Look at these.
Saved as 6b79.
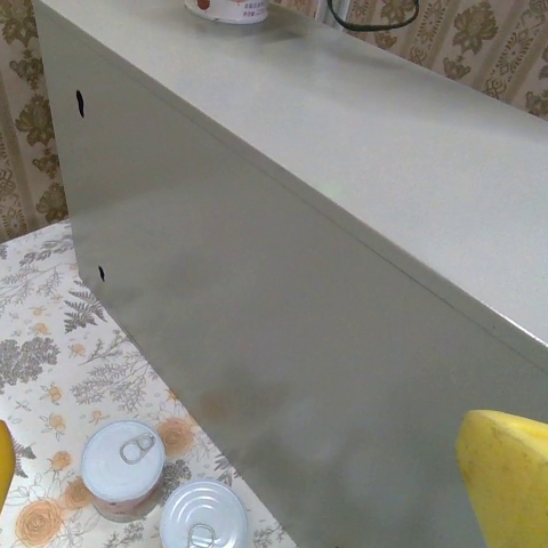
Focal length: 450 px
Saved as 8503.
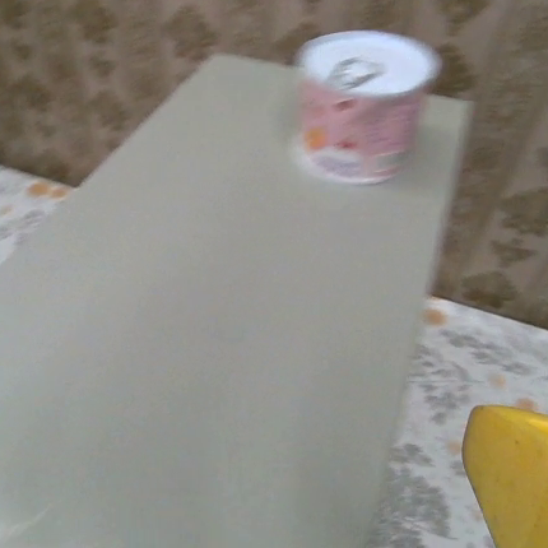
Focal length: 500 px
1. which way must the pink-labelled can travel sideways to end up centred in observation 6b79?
right
